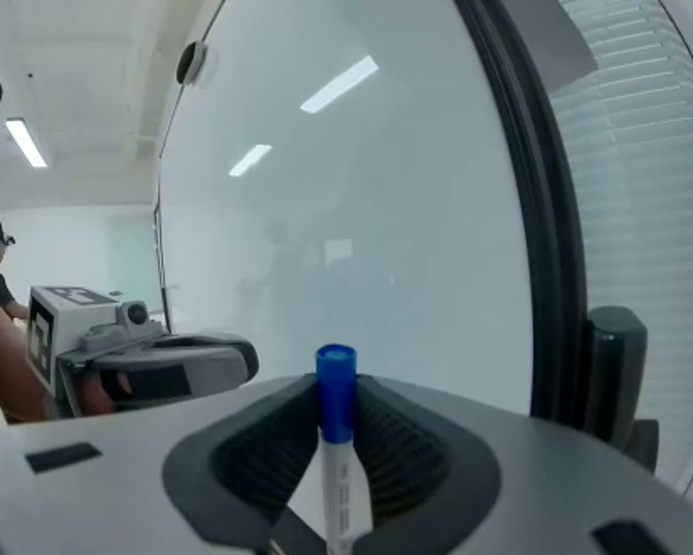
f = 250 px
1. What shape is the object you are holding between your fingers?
It is a long, thin cylinder.
2. distance from camera to pixel (513, 130)? Report lengths in mm.
82
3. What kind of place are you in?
An indoor room with a whiteboard
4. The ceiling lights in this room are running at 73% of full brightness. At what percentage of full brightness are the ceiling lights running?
The ceiling lights are running at 73% of full brightness.
5. need distance pixel (182, 224) to the whiteboard marker at pixel (338, 470)
Report lengths in mm.
644
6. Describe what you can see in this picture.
A gripper holds a blue-capped marker in front of a large whiteboard, with window blinds on the right and another device with a black-and-white square tag on the left.
7. From this vantage point, how far off is the whiteboard marker at pixel (338, 470)? Report lengths in mm.
111
8. Give me the depth of pixel (169, 66). Report lengths in mm.
1854
